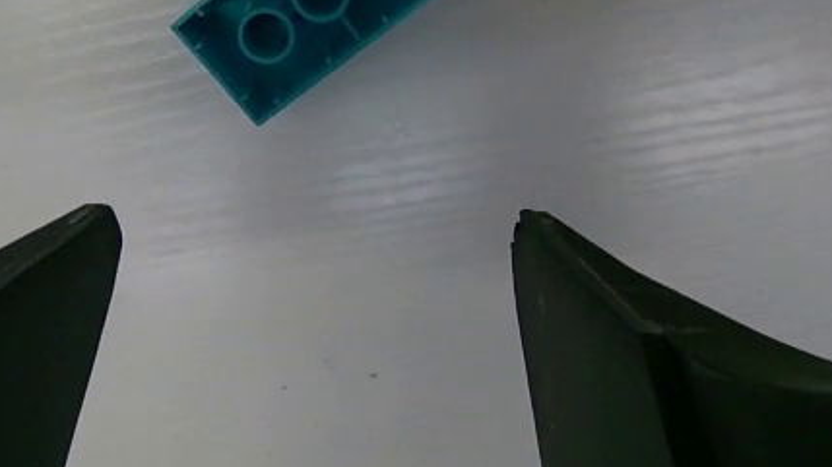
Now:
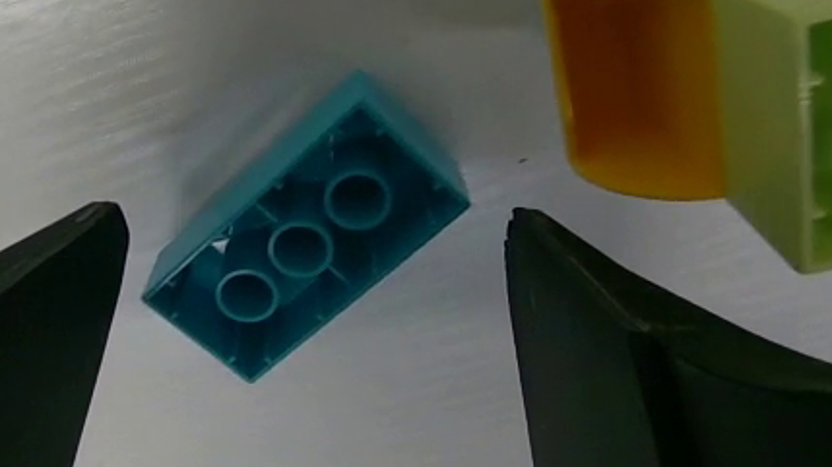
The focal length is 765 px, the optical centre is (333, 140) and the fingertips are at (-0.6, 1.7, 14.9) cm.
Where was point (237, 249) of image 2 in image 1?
out of view
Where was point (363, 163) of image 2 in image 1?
out of view
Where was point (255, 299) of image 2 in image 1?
[273, 39]
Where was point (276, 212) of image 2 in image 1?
out of view
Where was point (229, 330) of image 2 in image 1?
[246, 68]
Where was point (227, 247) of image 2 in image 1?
out of view
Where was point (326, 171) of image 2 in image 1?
out of view
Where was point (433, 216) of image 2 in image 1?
out of view
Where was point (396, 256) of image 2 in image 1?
[405, 8]
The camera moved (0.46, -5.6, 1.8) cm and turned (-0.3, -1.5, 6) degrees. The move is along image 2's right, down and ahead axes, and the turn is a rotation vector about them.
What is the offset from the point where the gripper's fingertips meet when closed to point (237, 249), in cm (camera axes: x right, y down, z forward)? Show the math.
Match in image 1: out of view, so can't triangulate
Estimated depth ≈ 15.7 cm
Right of the camera = (x − centre x) × depth ÷ focal length = (237 − 333) × 15.7 ÷ 765 = -2.0 cm
Down from the camera = (y − centre y) × depth ÷ focal length = (249 − 140) × 15.7 ÷ 765 = 2.2 cm
From the fingertips = (right, down, depth) − fingertips = (-2.0, 2.2, 15.7) − (-0.6, 1.7, 14.9) = (-1.4, 0.5, 0.8) cm
Would the fingertips close on that exact spot? yes
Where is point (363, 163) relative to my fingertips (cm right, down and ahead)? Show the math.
Match in image 1: out of view, so can't triangulate
Estimated depth ≈ 14.5 cm
Right of the camera = (x − centre x) × depth ÷ focal length = (363 − 333) × 14.5 ÷ 765 = 0.6 cm
Down from the camera = (y − centre y) × depth ÷ focal length = (163 − 140) × 14.5 ÷ 765 = 0.4 cm
From the fingertips = (right, down, depth) − fingertips = (0.6, 0.4, 14.5) − (-0.6, 1.7, 14.9) = (1.2, -1.3, -0.4) cm
Would the fingertips close on that exact spot? maybe
